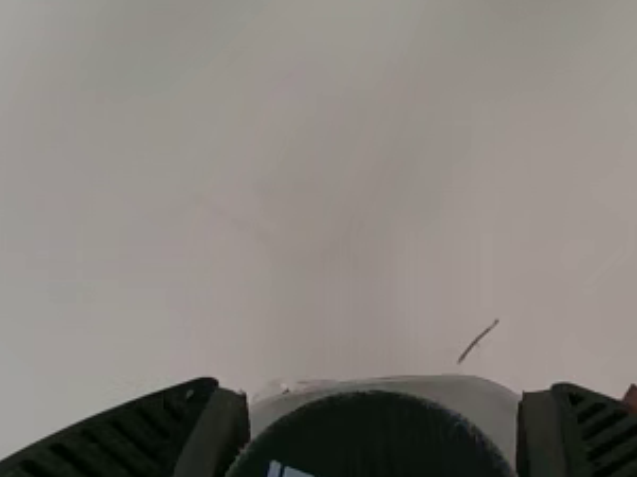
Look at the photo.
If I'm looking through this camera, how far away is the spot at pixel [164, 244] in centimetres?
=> 32 cm.
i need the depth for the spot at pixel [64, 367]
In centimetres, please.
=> 30 cm.
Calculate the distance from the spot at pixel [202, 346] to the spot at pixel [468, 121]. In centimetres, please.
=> 14 cm.
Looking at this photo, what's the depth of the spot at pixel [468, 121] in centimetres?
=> 34 cm.
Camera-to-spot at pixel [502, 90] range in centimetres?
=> 34 cm.
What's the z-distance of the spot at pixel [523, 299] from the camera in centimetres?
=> 31 cm.
